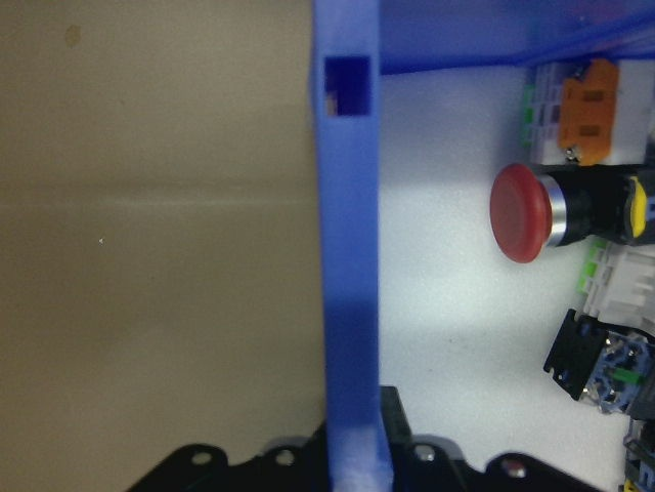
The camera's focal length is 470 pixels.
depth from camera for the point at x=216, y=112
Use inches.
~9.4 inches
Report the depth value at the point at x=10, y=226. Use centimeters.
~24.3 centimeters
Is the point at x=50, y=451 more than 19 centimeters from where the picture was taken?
yes
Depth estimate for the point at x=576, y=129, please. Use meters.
~0.197 meters
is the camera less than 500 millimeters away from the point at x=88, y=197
yes
